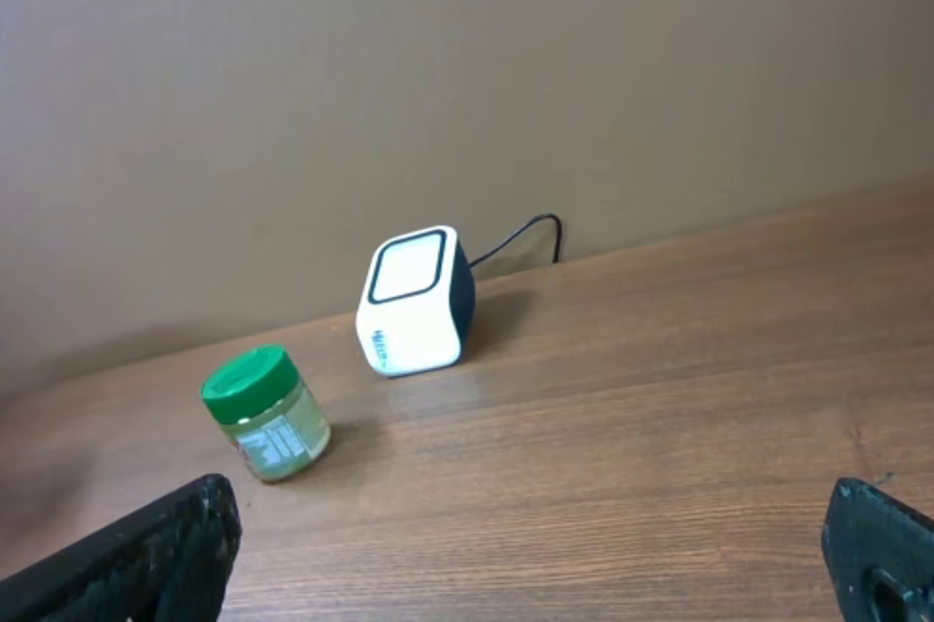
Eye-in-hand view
Q1. Please report the left/right offset of the green-lidded jar from the gripper. Report lengths in centimetres.
A1. Left by 19.3 cm

Q2. sideways move needed to align with the white barcode scanner (centimetres)?
A2. Left by 10.0 cm

